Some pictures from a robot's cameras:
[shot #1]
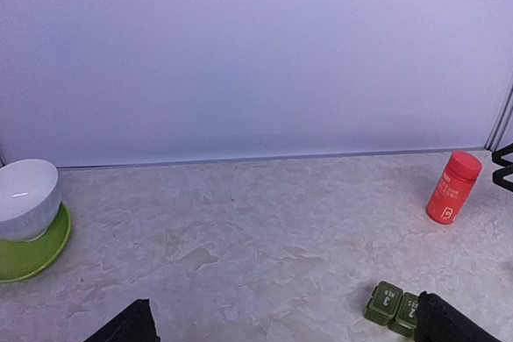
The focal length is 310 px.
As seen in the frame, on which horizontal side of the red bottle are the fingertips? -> Left
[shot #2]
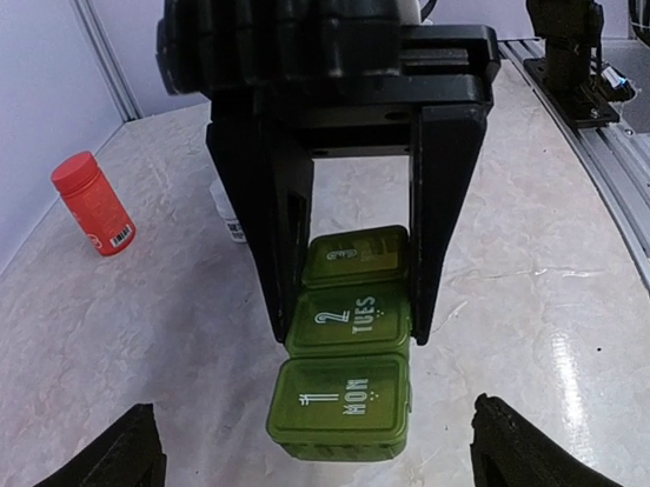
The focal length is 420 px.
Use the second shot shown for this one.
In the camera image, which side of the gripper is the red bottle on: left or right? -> Left
